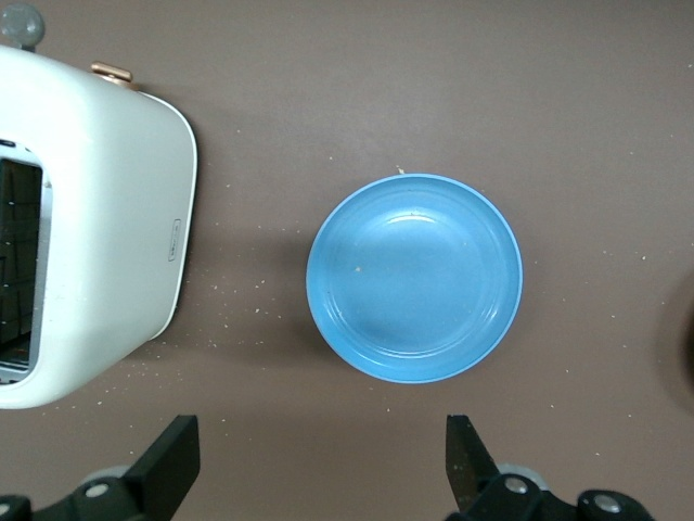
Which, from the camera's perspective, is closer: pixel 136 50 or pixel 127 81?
pixel 127 81

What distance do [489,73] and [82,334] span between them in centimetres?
38.2

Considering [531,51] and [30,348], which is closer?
[30,348]

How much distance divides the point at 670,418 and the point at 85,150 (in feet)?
1.882

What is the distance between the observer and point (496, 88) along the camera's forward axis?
0.378 meters

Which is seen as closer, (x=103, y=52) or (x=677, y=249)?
(x=103, y=52)

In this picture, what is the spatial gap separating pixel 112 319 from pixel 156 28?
26.1cm

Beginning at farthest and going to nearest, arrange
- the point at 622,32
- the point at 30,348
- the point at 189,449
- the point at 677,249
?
the point at 677,249
the point at 622,32
the point at 30,348
the point at 189,449

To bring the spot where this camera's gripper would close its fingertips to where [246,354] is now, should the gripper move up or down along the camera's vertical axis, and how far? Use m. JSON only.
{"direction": "down", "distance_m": 0.029}

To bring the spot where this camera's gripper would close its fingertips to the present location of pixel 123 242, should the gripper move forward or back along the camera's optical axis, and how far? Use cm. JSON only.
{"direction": "forward", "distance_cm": 11.5}

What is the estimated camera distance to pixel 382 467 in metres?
0.452

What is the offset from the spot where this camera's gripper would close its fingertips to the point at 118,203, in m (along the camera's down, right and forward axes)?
(-0.102, -0.138, 0.101)

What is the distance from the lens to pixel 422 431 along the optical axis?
0.444 metres

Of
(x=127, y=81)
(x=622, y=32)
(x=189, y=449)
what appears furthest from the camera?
(x=622, y=32)

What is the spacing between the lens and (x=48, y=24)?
0.370 metres

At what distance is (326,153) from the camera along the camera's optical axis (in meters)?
0.390

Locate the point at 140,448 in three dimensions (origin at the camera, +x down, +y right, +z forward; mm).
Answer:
(198, -228, 450)

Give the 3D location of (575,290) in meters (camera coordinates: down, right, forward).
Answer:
(0.025, 0.221, 0.413)

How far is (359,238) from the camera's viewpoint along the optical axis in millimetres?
396

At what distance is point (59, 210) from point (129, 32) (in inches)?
8.74

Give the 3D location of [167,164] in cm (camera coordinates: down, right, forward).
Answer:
(-7.8, -14.2, 32.4)

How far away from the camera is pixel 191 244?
0.407 m

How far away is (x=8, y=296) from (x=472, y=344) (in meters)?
0.370

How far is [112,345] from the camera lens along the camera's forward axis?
302 millimetres

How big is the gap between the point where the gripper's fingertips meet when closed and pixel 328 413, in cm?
29.2

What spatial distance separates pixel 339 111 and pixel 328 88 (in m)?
0.023

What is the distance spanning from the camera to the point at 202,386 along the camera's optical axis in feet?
1.430
